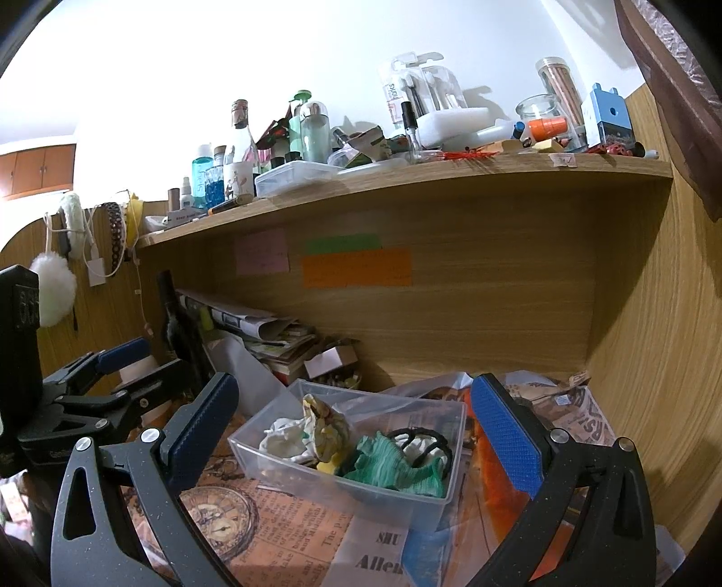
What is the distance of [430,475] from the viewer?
0.798ft

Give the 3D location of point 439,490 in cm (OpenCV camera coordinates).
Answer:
(8.5, 19.1, 22.0)

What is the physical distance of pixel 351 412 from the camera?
40.6 cm

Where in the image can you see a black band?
(416, 432)

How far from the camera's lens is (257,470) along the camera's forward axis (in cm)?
28.3

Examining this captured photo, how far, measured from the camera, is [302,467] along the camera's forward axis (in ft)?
0.80

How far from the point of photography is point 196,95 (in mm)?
540

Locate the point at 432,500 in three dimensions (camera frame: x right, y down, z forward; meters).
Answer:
(0.068, 0.175, 0.189)

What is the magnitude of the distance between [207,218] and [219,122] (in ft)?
1.44

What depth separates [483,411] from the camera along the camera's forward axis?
0.10 meters

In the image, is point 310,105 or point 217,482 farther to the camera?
point 310,105

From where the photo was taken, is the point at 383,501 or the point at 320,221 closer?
the point at 383,501

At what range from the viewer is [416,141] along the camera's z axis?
20.6 centimetres

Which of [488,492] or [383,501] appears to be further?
[488,492]

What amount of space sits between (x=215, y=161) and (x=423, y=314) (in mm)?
417

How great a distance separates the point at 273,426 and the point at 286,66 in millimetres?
682

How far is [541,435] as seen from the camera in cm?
6.4

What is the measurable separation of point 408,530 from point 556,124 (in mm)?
423
